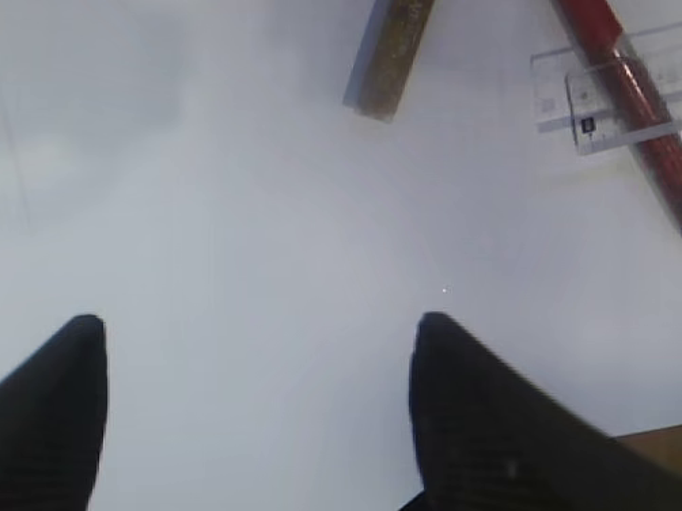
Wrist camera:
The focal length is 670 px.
Question: Relative to my fingertips, how far to the side is the gold glue @ (409, 4)? Answer in inches. Round it. Answer in JSON. Positive means right.
Answer: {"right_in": 2}

Question: How far ahead of the fingertips, in the direction they point, is the gold glue @ (409, 4)? Answer in inches. Round it. Answer in JSON.
Answer: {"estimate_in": 5}

Question: For the gold glue @ (409, 4), give the up-or-down offset from the gripper's boresight in the wrist image. Answer in inches. Round it. Answer in JSON. Use signs: + is up.
Answer: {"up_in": 2}

